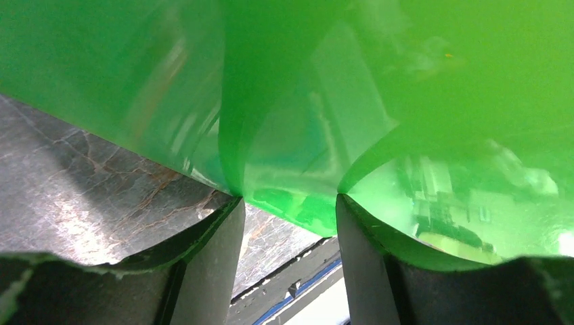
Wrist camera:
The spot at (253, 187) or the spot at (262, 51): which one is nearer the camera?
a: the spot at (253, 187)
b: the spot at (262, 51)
b

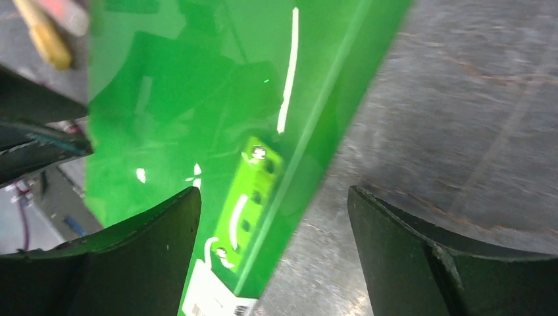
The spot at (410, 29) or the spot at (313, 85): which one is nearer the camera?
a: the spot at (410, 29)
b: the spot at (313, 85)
a

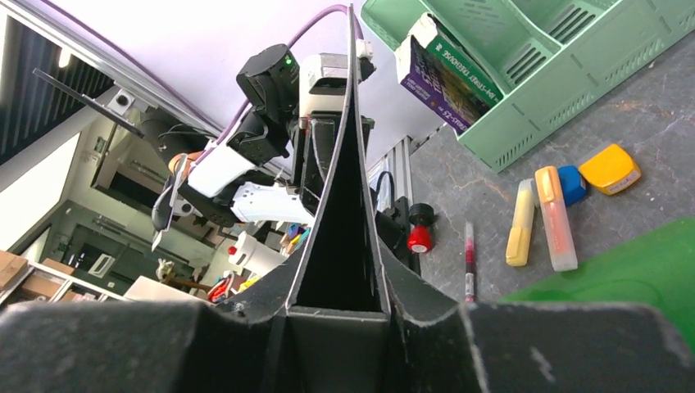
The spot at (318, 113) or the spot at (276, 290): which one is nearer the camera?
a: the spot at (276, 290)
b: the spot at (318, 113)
a

